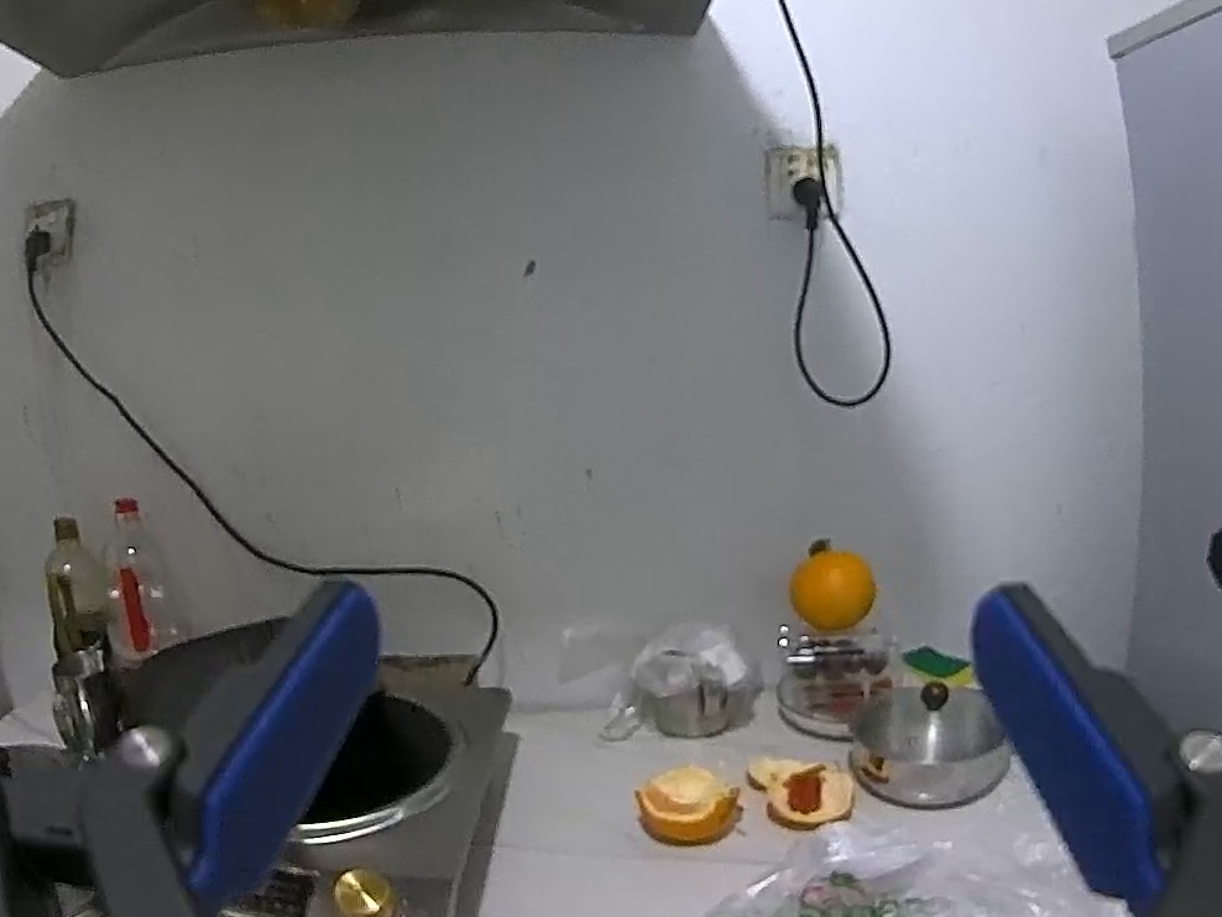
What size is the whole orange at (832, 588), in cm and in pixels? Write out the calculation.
Actual size ~ 9.0 cm
Endpoints: (813, 627), (851, 552)
Apparent size = sqrt((851 - 813)**2 + (627 - 552)**2) = 84 px
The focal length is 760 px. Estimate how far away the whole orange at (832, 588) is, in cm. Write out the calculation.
Distance from the camera = focal length * actual size / apparent size = 760 * 9.0 / 84 = 81.4 cm
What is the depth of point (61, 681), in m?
0.578
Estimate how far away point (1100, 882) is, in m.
0.067
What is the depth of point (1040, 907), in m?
0.403
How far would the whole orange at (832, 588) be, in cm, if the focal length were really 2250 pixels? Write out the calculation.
Distance from the camera = focal length * actual size / apparent size = 2250 * 9.0 / 84 = 241.1 cm
